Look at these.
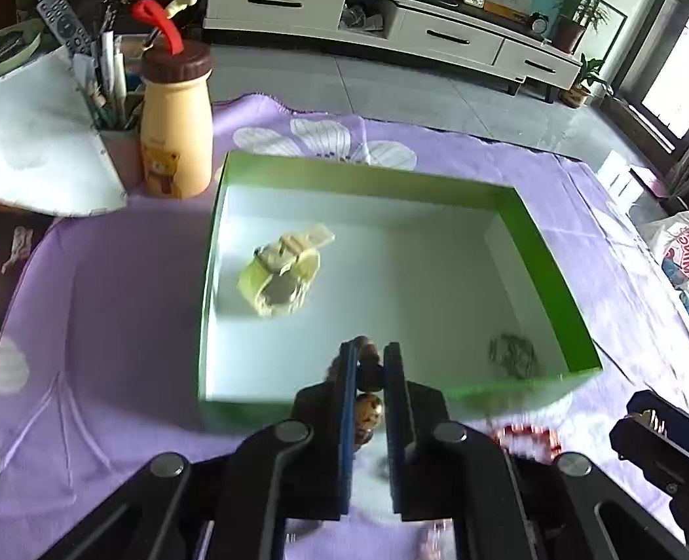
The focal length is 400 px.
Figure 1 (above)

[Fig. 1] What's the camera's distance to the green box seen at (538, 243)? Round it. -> around 33 cm
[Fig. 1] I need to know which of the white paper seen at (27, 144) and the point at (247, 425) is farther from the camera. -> the white paper seen at (27, 144)
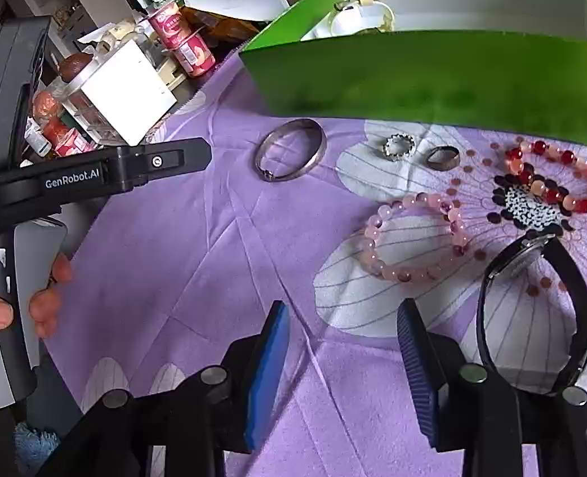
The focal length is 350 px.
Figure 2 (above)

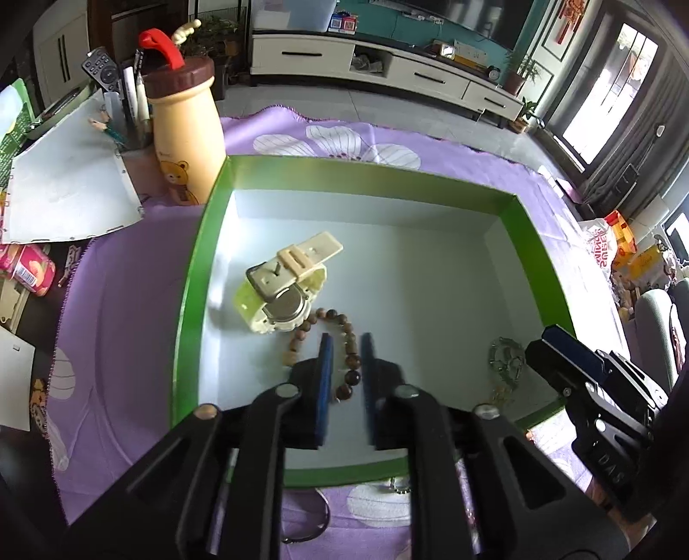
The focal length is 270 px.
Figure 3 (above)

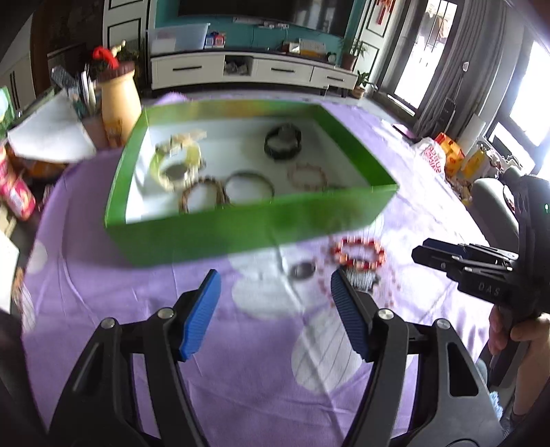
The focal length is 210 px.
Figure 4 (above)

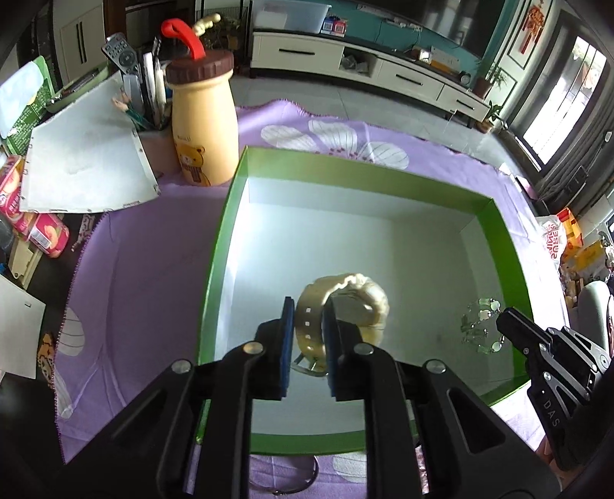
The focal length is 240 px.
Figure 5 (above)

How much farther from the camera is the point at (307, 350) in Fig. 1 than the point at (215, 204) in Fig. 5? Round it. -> 7 cm
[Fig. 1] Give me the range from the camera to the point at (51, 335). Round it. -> around 25 cm
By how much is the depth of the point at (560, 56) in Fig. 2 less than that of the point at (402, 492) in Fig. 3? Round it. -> 2 cm
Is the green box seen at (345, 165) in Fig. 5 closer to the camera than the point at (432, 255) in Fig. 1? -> yes
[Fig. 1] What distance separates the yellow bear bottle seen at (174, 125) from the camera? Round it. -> around 30 cm
